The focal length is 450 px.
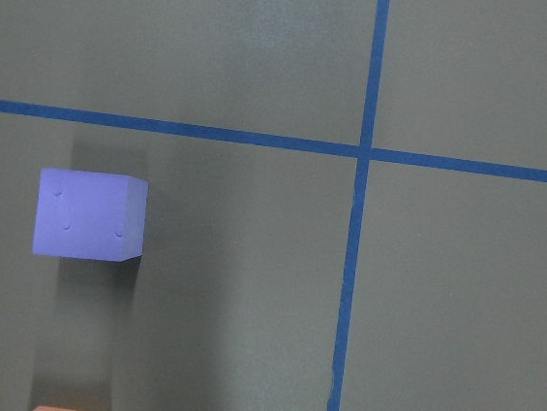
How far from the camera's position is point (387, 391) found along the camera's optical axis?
37.8cm

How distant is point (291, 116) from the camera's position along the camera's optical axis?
14.80 inches

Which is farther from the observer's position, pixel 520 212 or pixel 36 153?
pixel 520 212

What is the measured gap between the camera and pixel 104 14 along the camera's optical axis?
36.8 centimetres

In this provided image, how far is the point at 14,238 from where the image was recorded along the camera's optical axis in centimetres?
36.0

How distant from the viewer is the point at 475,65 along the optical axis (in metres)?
0.386

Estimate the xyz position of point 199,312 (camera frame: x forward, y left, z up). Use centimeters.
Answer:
(36.9, 6.1, -8.8)

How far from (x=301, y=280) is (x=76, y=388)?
0.667 feet

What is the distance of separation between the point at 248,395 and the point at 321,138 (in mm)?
222

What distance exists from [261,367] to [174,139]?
0.202 meters

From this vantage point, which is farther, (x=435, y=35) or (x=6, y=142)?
(x=435, y=35)

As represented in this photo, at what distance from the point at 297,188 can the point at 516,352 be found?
231 mm

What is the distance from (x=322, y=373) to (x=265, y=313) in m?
0.069

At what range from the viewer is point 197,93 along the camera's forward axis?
0.371 metres

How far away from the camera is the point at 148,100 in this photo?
369 millimetres

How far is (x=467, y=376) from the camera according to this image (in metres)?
0.382

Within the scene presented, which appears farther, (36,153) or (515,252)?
(515,252)

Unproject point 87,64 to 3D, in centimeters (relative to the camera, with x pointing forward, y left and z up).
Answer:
(36.6, 15.4, 11.7)

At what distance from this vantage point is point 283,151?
1.231 ft

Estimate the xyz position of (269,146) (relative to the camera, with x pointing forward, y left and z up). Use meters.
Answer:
(0.375, 0.003, 0.049)

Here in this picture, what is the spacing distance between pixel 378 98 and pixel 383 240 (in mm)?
120
